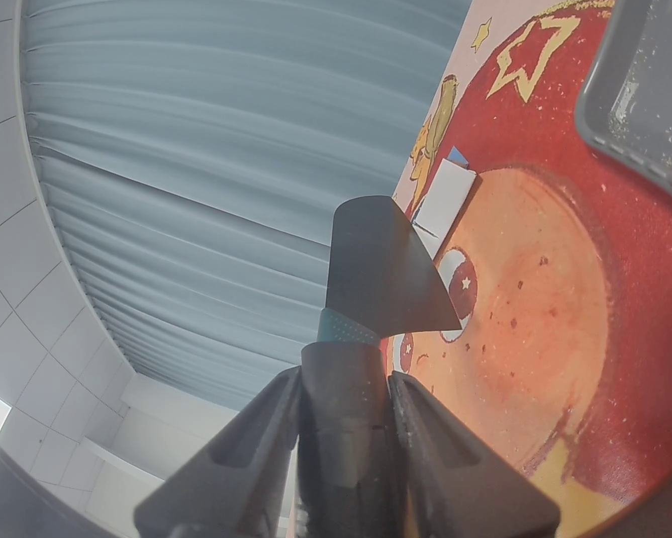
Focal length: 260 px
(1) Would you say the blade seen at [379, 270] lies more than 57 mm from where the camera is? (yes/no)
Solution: yes
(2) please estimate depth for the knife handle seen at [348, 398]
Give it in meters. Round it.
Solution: 0.07 m
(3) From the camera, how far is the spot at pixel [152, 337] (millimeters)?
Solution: 2140 mm
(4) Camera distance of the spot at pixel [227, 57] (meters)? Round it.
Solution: 0.67 m
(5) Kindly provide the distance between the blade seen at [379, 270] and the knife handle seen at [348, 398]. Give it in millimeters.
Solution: 62 mm
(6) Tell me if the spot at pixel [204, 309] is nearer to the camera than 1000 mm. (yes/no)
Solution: no
